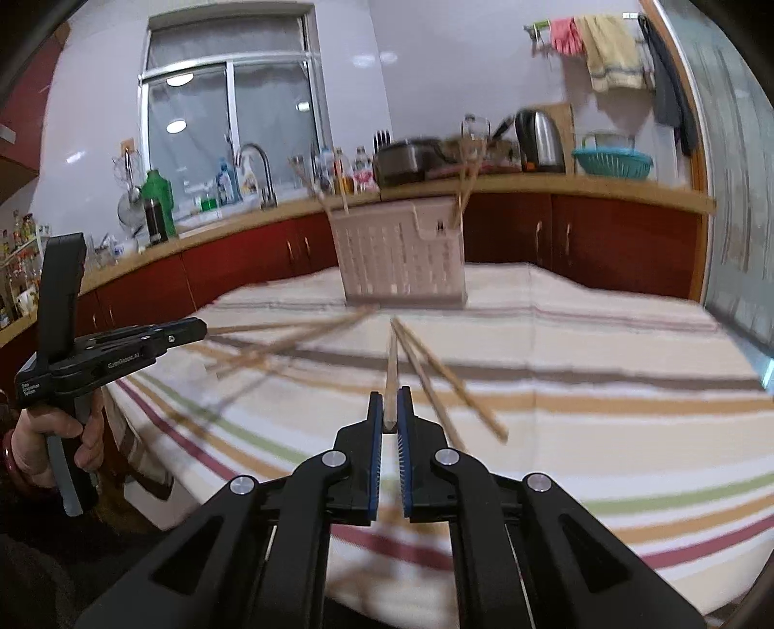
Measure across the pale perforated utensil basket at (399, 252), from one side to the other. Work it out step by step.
True span ~ 14.2 cm
Edges: (393, 202), (402, 305)
Span in the image = sqrt((402 - 393)**2 + (305 - 202)**2) = 103 px
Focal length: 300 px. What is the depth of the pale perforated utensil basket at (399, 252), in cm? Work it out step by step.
Depth = focal length * true span / span in the image = 300 * 14.2 / 103 = 41.4 cm
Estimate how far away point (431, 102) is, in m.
1.314
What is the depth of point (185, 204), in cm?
121.7
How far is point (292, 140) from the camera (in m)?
1.475
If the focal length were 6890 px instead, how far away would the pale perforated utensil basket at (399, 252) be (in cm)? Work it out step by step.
Depth = focal length * true span / span in the image = 6890 * 14.2 / 103 = 949.9 cm
